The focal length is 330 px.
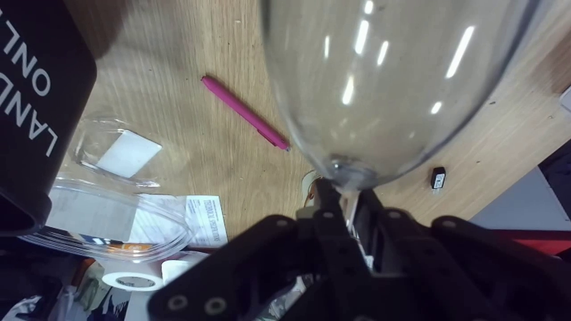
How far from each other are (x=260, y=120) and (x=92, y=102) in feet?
0.62

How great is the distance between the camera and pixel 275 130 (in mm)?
402

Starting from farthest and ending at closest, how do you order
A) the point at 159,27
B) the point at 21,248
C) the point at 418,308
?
1. the point at 21,248
2. the point at 159,27
3. the point at 418,308

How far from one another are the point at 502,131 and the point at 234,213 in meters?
0.42

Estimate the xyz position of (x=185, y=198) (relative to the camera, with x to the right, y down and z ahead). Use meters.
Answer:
(-0.164, 0.059, 0.535)

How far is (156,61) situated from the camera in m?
0.32

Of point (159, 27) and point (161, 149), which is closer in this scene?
point (159, 27)

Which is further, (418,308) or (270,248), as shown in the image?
(270,248)

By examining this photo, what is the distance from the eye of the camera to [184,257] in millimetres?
675

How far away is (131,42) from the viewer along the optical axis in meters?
0.30

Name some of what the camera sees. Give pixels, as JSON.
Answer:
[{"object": "wine glass", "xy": [387, 98]}]

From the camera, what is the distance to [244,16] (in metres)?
0.28

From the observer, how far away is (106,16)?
11.14 inches

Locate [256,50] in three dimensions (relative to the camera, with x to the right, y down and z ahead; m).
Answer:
(-0.028, -0.107, 0.310)

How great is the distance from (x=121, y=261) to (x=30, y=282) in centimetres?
176.2

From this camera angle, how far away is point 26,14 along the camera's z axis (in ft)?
0.68

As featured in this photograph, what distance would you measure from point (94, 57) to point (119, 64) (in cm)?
2.2

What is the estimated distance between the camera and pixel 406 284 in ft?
0.30
